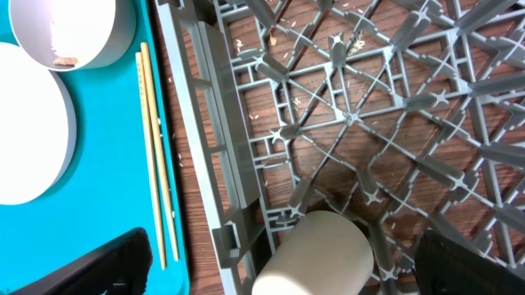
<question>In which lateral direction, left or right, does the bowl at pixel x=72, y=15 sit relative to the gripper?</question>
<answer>left</answer>
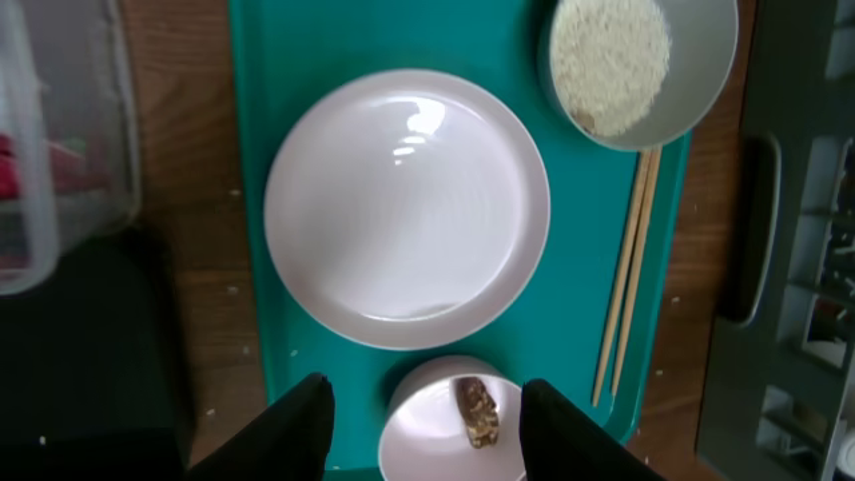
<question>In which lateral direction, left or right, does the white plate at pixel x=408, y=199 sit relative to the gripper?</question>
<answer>left</answer>
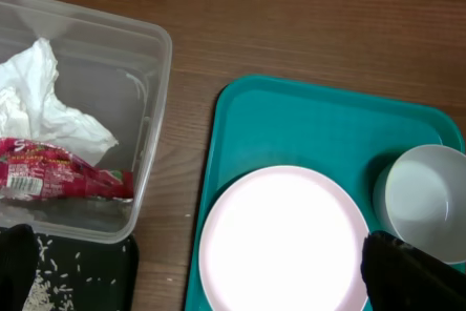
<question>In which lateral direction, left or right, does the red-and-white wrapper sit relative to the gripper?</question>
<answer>left</answer>
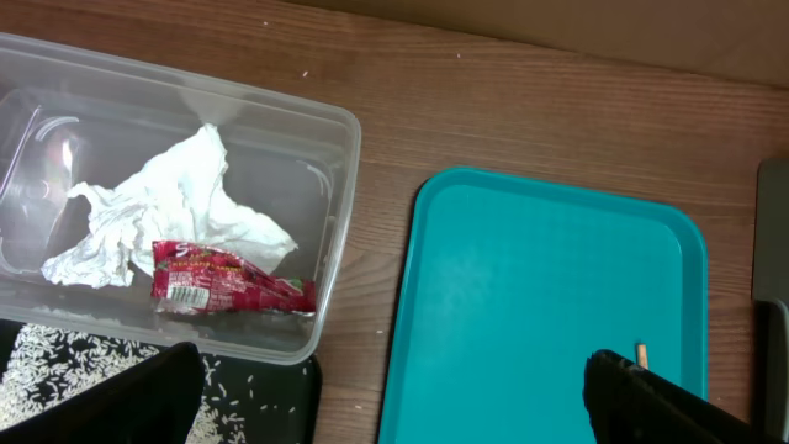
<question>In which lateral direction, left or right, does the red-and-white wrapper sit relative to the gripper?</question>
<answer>left</answer>
